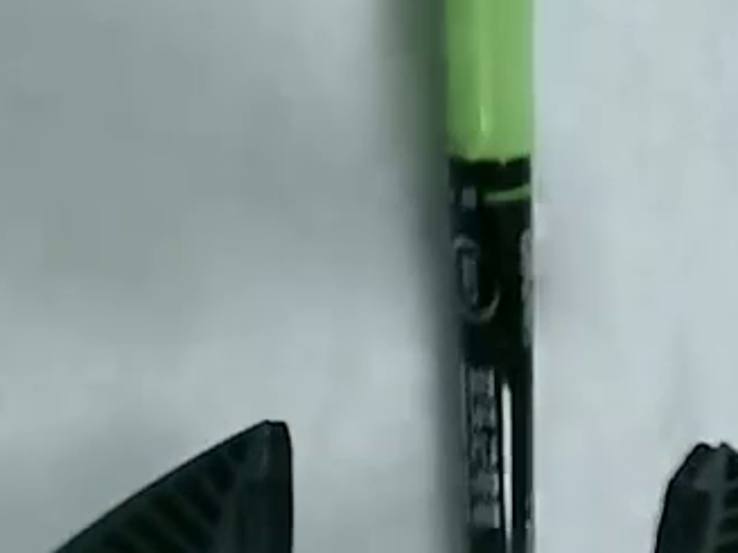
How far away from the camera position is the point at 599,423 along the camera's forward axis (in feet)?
0.56

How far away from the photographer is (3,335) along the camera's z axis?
0.16m

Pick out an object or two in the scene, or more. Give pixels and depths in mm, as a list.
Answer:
- marker (490,222): 153 mm

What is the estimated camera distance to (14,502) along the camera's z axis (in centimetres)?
16.9

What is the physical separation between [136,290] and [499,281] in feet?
0.19

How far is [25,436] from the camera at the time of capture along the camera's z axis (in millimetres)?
165

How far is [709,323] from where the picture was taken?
0.17 meters

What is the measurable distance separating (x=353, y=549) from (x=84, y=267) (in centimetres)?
6.7

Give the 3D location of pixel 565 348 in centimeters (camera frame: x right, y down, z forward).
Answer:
(3.2, 1.2, 16.8)

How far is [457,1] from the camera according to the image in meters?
0.14

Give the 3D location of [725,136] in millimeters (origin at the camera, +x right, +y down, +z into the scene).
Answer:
(54, -21, 160)

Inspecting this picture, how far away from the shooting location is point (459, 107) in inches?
5.89

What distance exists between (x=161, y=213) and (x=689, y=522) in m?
0.09

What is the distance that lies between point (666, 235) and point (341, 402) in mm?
58

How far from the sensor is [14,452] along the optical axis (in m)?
0.17
